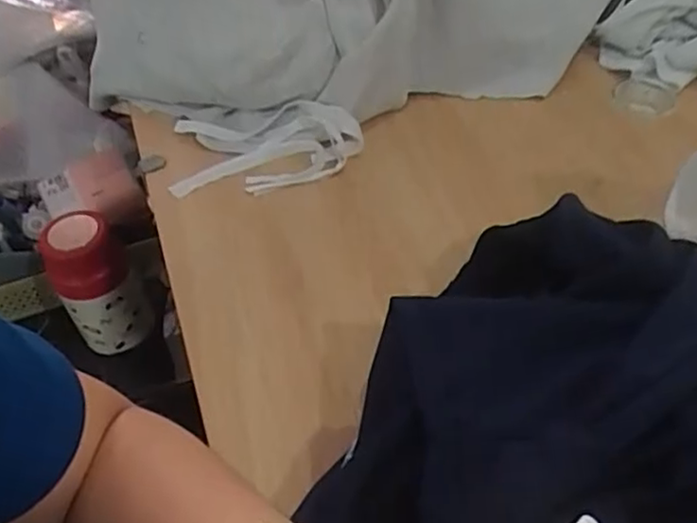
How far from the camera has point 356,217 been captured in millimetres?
595

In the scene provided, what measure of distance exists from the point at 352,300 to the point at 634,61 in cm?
41.2

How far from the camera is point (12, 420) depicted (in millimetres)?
242

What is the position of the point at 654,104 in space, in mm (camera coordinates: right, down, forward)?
(306, -157, 659)

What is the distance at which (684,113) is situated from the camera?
2.101ft

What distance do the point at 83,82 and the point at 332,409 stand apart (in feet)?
2.609

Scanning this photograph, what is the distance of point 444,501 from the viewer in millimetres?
343

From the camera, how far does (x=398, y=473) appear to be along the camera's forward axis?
0.354 meters

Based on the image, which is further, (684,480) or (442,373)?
(442,373)

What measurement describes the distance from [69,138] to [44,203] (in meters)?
0.140

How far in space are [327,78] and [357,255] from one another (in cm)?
18.5

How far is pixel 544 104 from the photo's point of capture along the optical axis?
0.678 meters

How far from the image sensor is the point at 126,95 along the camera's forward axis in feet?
2.386

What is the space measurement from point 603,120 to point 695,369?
0.382 m

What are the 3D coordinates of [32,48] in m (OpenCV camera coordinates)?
(-0.486, -0.328, 1.030)

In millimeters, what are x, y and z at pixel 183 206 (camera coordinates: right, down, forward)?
(-151, -50, 611)

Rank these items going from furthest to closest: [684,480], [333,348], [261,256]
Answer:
1. [261,256]
2. [333,348]
3. [684,480]

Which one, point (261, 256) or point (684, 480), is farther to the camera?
point (261, 256)

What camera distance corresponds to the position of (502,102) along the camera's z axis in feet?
2.233

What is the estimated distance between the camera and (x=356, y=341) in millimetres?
507

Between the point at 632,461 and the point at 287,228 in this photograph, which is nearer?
the point at 632,461

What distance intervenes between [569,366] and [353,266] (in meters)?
0.235

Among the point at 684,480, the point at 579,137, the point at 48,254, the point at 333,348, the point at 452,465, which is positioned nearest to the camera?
the point at 684,480
